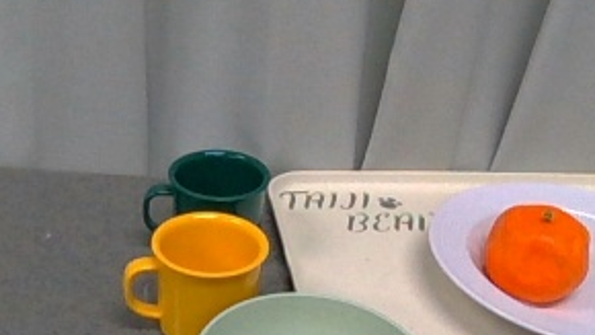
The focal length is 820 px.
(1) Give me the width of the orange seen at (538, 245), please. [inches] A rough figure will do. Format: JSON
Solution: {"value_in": 3}
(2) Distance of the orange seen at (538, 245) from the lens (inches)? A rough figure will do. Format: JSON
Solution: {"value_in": 23}
